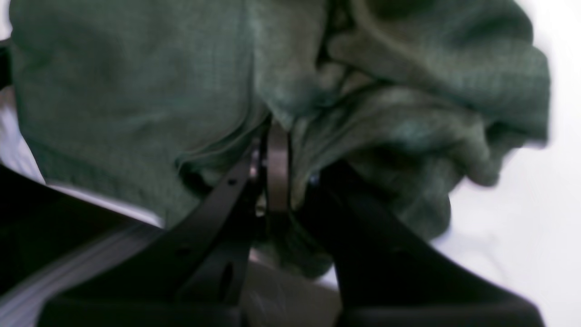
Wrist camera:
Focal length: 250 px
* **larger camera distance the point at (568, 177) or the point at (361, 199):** The point at (568, 177)
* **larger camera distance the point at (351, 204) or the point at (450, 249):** The point at (450, 249)
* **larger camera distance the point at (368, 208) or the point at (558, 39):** The point at (558, 39)
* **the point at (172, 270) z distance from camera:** 0.051 metres
